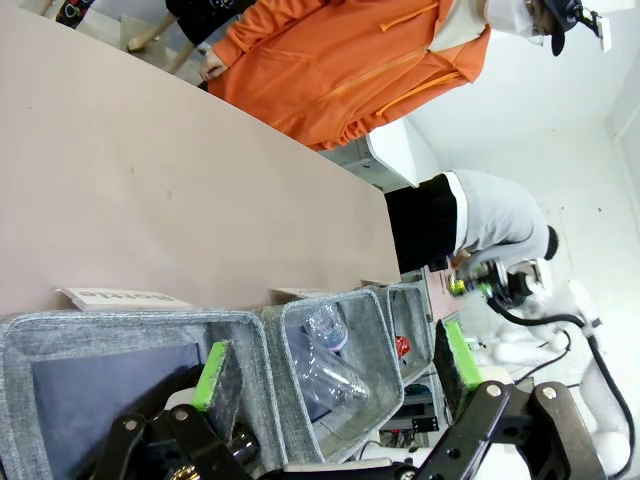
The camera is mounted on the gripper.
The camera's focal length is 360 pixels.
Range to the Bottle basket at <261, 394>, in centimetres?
37.9

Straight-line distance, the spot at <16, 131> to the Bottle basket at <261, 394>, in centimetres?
38.2

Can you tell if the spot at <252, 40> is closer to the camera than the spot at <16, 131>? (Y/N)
N

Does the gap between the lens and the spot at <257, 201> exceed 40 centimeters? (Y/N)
Y

